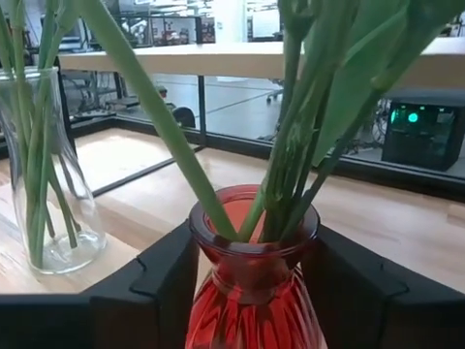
Distance of the red vase at pixel (254, 276) from the gripper fingertips, in cm? Format: JSON

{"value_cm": 2.6}

